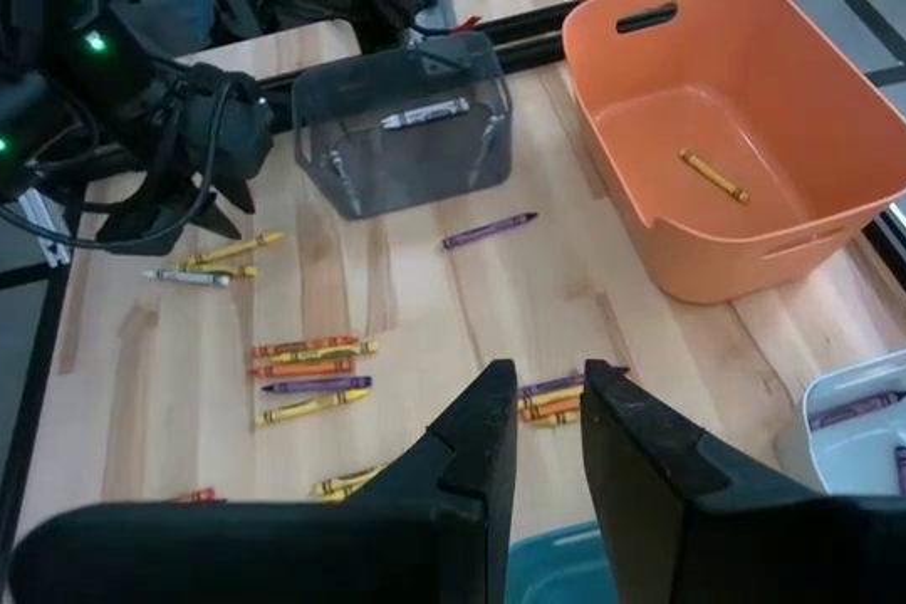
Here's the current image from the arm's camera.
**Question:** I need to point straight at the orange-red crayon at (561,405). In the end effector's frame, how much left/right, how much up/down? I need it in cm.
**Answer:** 3.0cm to the right, 16.3cm down

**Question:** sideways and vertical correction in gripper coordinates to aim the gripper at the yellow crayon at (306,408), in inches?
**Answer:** 6.7in to the left, 7.0in down

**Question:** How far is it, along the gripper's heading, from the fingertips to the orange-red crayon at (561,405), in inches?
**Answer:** 10.4in

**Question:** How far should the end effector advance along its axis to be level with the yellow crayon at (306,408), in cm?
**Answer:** 28.1cm

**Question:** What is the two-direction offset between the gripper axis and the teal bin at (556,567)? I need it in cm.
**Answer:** 2.1cm to the right, 23.0cm down

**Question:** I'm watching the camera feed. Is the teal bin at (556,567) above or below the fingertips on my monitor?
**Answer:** below

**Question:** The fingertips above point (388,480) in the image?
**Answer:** yes

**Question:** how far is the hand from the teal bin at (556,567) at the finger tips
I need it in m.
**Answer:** 0.288m

